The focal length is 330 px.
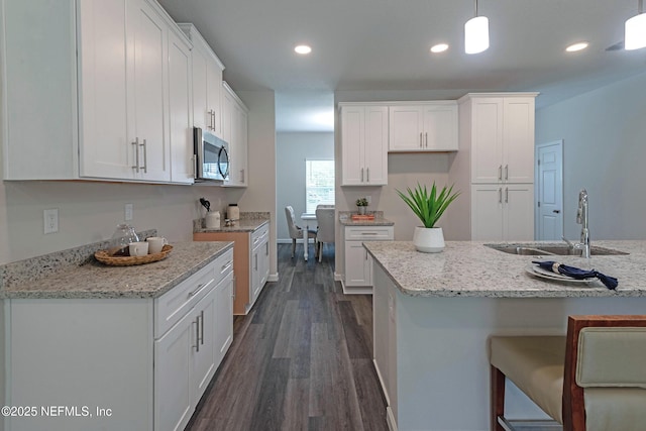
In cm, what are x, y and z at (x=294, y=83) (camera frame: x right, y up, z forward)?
(-37, 169, 425)

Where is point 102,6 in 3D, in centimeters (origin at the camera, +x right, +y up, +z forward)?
(-97, 92, 146)

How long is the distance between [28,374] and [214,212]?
237 centimetres

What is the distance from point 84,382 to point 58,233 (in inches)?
28.9

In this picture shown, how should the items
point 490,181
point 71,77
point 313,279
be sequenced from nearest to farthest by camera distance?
1. point 71,77
2. point 490,181
3. point 313,279

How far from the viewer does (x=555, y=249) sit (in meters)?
2.30

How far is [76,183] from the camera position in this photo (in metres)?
1.76

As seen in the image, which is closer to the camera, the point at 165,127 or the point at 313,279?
the point at 165,127

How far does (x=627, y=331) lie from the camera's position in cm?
96

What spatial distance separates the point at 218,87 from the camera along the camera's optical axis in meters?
3.18

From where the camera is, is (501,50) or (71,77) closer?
(71,77)

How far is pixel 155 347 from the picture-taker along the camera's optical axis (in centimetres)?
139

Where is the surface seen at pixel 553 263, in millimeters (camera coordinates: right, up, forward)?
(1056, -222, 1521)

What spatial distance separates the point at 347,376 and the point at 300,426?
0.55 metres

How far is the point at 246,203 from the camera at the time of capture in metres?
4.63

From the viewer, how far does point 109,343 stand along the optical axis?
1.37 metres

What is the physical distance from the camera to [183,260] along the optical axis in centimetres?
195

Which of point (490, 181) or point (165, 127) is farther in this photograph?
point (490, 181)

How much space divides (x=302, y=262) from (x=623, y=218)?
4648 millimetres

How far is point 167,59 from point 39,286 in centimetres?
148

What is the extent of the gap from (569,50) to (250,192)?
156 inches

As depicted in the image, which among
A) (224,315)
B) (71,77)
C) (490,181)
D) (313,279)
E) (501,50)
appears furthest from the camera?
(313,279)

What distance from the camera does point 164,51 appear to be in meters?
2.06
